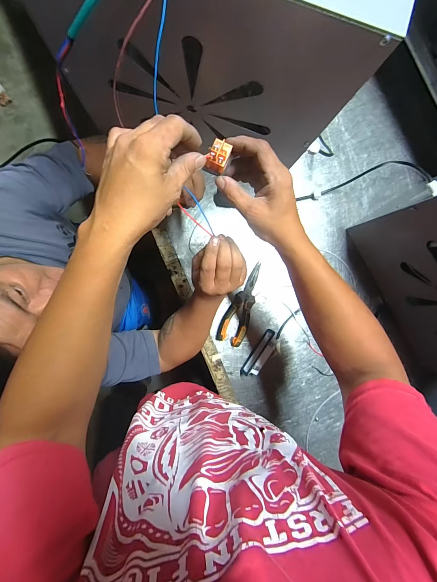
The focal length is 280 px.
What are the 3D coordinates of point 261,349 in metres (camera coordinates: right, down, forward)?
(0.101, 0.138, 0.660)

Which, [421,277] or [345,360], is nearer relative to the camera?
[345,360]

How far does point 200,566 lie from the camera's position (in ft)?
0.717

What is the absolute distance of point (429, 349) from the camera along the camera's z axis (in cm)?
65.9

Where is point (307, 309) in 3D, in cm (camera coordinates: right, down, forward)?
(13.0, 2.7, 40.4)

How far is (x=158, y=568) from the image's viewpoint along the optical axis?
0.710 feet

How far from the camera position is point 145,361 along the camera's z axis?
24.78 inches

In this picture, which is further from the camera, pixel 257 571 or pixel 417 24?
pixel 417 24

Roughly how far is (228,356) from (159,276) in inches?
17.42

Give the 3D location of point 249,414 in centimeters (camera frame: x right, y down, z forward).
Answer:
(5.4, 21.5, 48.3)

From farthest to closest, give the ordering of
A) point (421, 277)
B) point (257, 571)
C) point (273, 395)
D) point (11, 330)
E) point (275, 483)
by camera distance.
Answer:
point (273, 395) → point (421, 277) → point (11, 330) → point (275, 483) → point (257, 571)

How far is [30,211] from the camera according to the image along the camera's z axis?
55.5 cm

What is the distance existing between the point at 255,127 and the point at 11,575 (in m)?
0.566

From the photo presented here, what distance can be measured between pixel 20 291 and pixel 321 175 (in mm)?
668

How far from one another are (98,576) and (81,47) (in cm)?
61.2

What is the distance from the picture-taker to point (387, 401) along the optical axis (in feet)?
1.037

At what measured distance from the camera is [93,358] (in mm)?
282

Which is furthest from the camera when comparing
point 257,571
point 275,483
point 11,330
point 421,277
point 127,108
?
point 421,277

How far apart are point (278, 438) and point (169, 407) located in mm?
262

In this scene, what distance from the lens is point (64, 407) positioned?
267mm

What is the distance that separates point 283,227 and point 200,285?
15.1cm

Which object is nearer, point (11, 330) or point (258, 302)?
point (11, 330)

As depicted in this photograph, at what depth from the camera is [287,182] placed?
0.328 m
